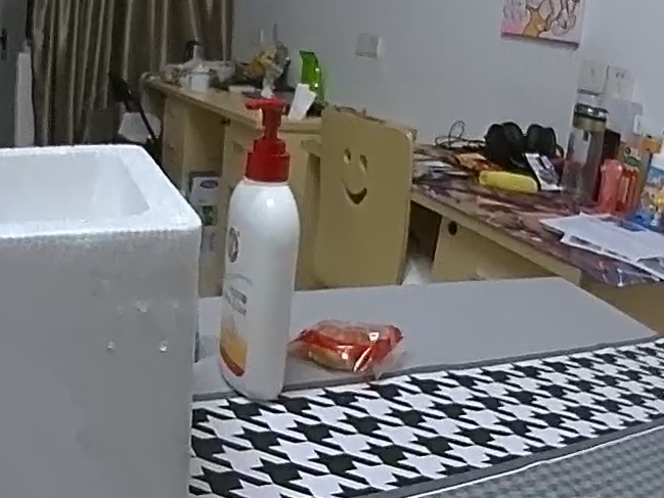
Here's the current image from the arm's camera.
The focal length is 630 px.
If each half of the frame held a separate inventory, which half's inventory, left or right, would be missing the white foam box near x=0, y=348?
right
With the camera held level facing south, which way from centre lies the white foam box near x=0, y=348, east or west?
east
